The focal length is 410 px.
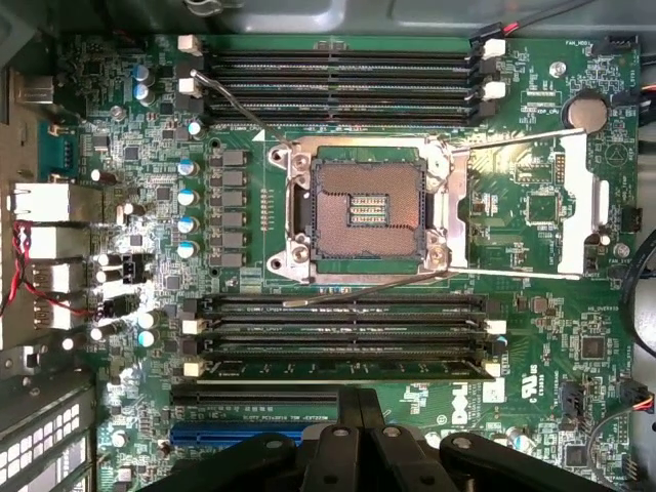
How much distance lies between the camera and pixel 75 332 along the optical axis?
209 millimetres

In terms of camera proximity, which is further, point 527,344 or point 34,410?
point 527,344

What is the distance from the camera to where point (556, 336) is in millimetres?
213

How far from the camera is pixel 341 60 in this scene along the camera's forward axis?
0.205 meters

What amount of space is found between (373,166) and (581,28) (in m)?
0.125

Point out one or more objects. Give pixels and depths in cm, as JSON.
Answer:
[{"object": "open CPU socket", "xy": [369, 200], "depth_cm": 21.0}, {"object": "ram", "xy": [338, 367], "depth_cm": 19.5}]

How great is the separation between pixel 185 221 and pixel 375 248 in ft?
0.319

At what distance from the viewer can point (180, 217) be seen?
210mm

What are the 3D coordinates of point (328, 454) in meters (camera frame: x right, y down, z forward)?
(0.000, 0.047, 0.093)

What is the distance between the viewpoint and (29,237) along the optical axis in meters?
0.181

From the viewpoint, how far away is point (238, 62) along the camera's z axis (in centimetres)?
20.5

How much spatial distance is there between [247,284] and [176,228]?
0.047 metres

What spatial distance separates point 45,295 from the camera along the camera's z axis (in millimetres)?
195

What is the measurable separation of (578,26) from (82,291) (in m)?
0.286

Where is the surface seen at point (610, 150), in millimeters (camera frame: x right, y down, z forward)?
(150, -53, 211)

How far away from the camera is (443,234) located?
0.205 m

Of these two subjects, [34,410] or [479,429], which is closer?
[34,410]
